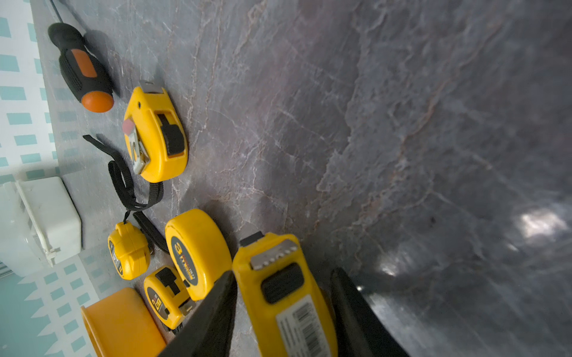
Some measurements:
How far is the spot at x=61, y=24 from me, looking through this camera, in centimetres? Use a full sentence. In this image, the depth of the spot at x=61, y=24 is roughly 19.0 cm.
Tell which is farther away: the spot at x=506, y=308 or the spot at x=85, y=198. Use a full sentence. Comparing the spot at x=85, y=198 and the spot at x=506, y=308, the more distant object is the spot at x=85, y=198.
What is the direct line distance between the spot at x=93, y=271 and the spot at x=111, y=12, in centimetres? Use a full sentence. Measured in 3D, the distance from the spot at x=93, y=271 to the spot at x=111, y=12 is 77.0 cm.
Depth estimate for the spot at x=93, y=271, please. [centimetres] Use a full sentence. Measured from the camera, the spot at x=93, y=271 is 62.9 cm away.
